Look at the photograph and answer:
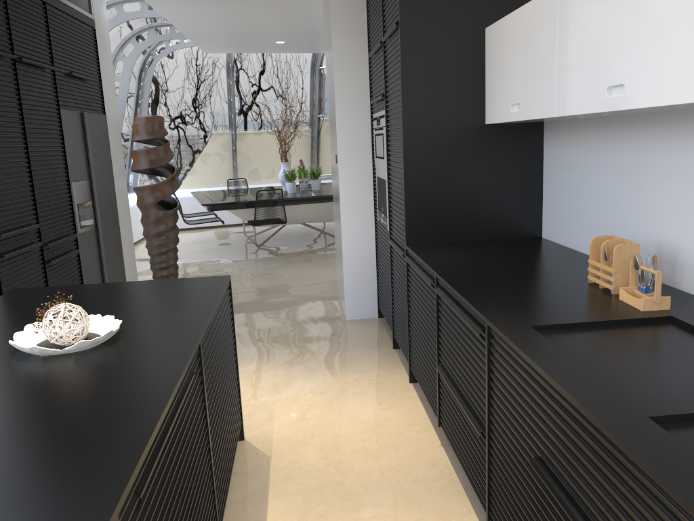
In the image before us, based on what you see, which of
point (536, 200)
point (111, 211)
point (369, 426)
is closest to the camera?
point (369, 426)

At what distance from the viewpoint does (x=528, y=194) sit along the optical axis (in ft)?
11.5

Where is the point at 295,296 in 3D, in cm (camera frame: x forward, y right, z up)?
(587, -50, -35)

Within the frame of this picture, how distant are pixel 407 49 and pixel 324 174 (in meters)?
8.73

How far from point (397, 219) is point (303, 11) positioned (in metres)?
3.89

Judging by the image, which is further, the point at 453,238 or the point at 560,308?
the point at 453,238

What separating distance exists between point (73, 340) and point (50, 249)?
8.29 ft

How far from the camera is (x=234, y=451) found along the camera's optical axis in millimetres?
2709

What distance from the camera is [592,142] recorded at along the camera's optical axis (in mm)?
2884

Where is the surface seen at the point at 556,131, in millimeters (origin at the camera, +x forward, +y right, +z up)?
(3278, 1140, 701)

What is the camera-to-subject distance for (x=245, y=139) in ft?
36.8

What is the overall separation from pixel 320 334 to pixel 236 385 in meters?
1.80

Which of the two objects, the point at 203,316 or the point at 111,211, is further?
the point at 111,211

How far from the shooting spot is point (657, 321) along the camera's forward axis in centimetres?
196

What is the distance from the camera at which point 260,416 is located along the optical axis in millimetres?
3313

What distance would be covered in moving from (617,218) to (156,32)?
8.32 m

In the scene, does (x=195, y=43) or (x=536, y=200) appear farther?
(x=195, y=43)

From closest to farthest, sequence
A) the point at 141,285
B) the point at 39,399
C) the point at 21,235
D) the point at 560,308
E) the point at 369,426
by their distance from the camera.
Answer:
the point at 39,399
the point at 560,308
the point at 141,285
the point at 369,426
the point at 21,235

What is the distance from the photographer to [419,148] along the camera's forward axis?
134 inches

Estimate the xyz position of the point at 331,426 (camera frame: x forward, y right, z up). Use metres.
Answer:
(3.16, -0.08, -0.87)

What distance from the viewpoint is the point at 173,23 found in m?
7.00

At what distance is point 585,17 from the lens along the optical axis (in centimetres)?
219

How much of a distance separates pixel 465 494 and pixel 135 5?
7.23 m
